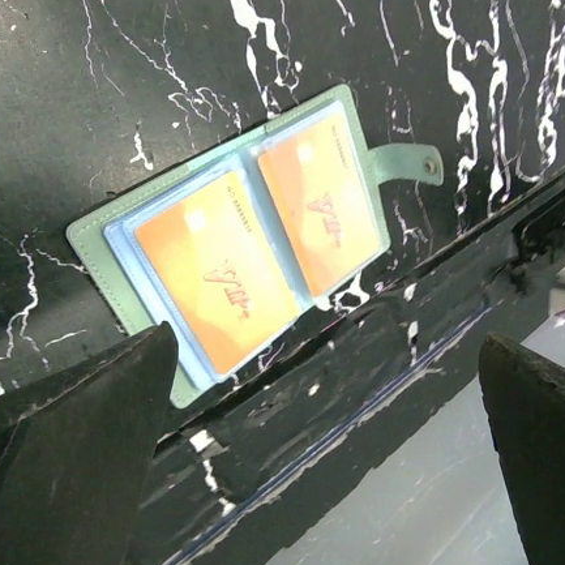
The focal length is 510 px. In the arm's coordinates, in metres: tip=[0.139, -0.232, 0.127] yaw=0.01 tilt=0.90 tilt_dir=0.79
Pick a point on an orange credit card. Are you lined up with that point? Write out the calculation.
Orange credit card: pixel (205, 245)
Going straight down, the gripper lands at: (171, 264)
Error right in the image: about 0.017 m
Error up in the image: about 0.006 m
Image right, in the arm's axes = (cos(yaw), sin(yaw)) = (cos(0.01), sin(0.01)) = (1.000, 0.010)
Image up, in the arm's axes = (-sin(yaw), cos(yaw)) = (-0.010, 1.000)
Move = error right * image right + error up * image up = 0.017 * (1.000, 0.010) + 0.006 * (-0.010, 1.000) = (0.017, 0.006) m
Target = tip + move = (0.139, -0.232) + (0.017, 0.006) = (0.156, -0.226) m
Distance to move = sqrt(0.017^2 + 0.006^2) = 0.018 m
Lined up (within 0.02 m)? 0.018 < 0.02, so yes
